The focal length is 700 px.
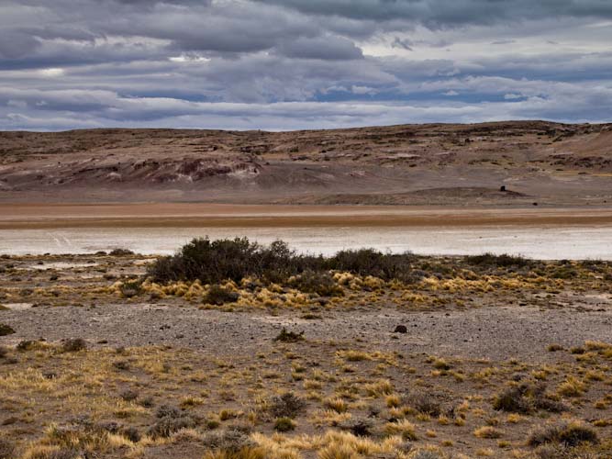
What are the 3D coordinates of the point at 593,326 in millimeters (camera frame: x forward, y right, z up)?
(15897, 6561, -2212)

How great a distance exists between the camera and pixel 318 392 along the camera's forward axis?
10561 mm

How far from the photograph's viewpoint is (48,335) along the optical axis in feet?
48.0

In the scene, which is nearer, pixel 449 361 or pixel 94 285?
pixel 449 361

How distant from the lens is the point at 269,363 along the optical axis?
12491 millimetres

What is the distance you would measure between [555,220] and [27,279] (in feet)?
141

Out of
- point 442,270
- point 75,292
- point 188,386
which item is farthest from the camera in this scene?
point 442,270

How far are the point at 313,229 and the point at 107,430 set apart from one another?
41376 mm

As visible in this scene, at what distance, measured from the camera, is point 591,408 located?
9.74 metres

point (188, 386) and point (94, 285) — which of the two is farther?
point (94, 285)

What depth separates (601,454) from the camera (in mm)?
7671

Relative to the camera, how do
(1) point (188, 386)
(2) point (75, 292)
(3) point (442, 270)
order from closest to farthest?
1. (1) point (188, 386)
2. (2) point (75, 292)
3. (3) point (442, 270)

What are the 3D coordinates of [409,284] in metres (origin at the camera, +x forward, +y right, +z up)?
(22.84, 3.40, -1.79)

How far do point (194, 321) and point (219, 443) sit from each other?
29.8ft

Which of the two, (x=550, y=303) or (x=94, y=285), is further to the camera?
(x=94, y=285)

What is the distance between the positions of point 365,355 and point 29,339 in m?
6.82

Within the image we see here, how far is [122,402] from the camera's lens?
9.68 meters

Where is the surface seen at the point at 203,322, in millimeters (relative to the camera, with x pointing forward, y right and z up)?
(16353, -2401, -2177)

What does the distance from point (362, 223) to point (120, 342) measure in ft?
136

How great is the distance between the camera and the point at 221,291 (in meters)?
19.9

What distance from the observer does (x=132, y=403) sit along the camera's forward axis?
31.8 feet

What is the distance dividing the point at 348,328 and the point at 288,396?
642cm

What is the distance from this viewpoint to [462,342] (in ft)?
46.6
